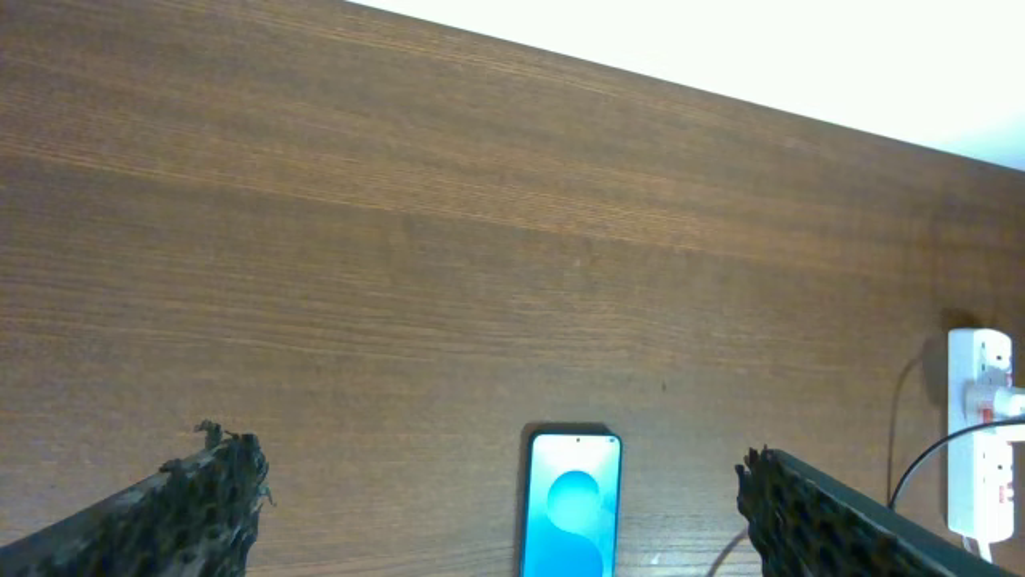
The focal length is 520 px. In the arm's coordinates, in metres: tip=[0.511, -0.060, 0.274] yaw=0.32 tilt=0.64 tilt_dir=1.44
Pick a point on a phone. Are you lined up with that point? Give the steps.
Phone: at (574, 462)
Where the gripper would land, going straight down: (385, 380)
Gap right in the picture ~ 0.141 m
Gap up in the picture ~ -0.062 m
Picture right, in the arm's axes = (cos(yaw), sin(yaw)) = (cos(0.32), sin(0.32)) = (0.949, 0.315)
Picture up, in the arm's axes = (-sin(yaw), cos(yaw)) = (-0.315, 0.949)
Move = gap right * picture right + gap up * picture up = 0.141 * (0.949, 0.315) + (-0.062) * (-0.315, 0.949) = (0.153, -0.014) m
New position = tip + move = (0.511, -0.060) + (0.153, -0.014) = (0.664, -0.074) m
Length of the move = sqrt(0.153**2 + (-0.014)**2) = 0.154 m
Lined up (within 0.02 m)? 0.154 >= 0.02, so no
